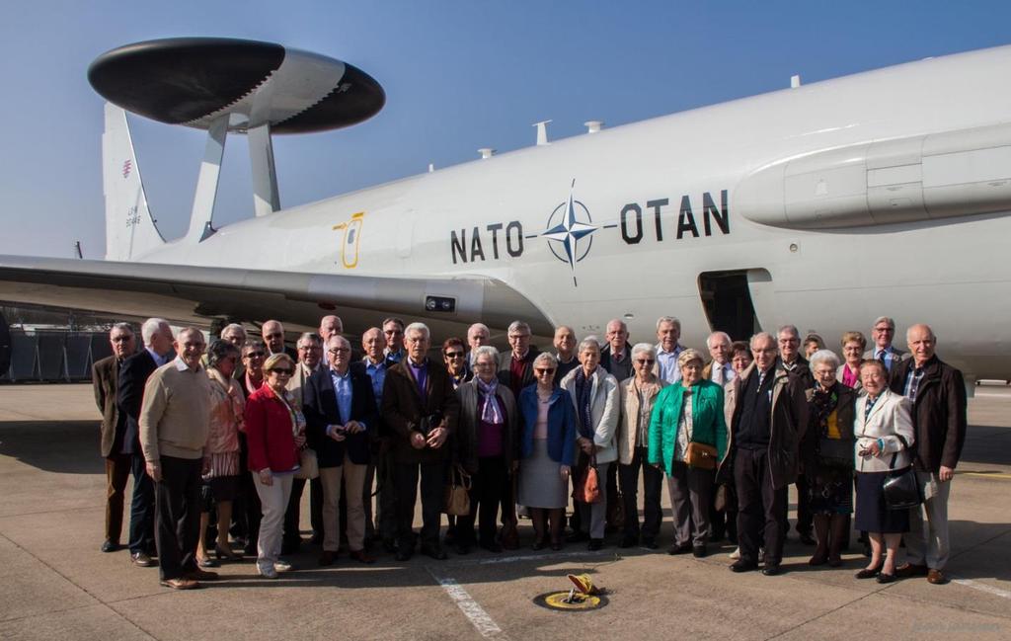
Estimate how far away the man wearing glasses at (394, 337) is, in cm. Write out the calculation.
Opposite edges: (393, 318), (393, 363)
Physical span ≈ 37.8 cm
Span in the image = 363 - 318 = 45 px
Focal length ≈ 770 px
Distance from the camera = focal length × physical span / span in the image = 770 × 37.8 / 45 = 646.8 cm
